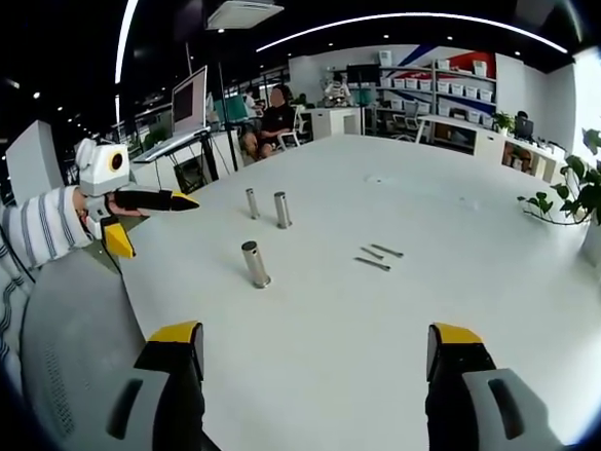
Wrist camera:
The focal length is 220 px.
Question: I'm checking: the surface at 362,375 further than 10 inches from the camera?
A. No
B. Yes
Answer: A

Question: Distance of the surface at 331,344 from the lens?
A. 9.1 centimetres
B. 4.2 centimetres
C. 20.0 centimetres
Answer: C

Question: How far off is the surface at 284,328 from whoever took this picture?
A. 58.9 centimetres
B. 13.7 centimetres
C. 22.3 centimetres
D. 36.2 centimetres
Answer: C

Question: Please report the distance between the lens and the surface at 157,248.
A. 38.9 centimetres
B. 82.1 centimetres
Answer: A

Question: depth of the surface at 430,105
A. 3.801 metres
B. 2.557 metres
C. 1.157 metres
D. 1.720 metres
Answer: A

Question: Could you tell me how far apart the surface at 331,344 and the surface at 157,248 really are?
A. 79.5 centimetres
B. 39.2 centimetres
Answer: B

